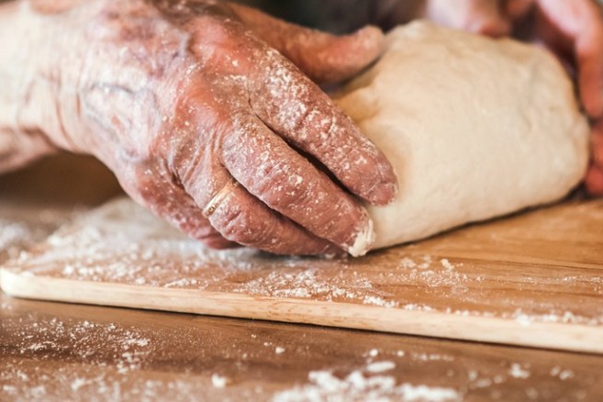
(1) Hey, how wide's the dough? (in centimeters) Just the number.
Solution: 12.5
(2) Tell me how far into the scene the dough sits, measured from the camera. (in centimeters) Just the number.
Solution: 60.1
